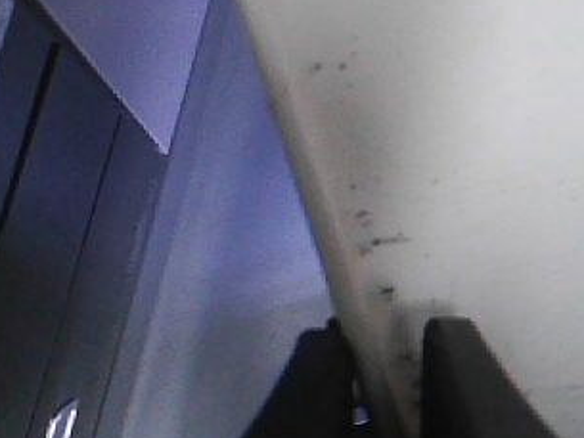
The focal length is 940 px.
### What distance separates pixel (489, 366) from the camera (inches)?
4.0

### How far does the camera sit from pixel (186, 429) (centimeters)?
109.5

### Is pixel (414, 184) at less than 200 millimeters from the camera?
Yep.

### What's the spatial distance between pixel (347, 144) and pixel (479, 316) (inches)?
1.3

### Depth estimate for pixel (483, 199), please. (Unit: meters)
0.135

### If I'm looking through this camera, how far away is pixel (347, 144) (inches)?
5.2

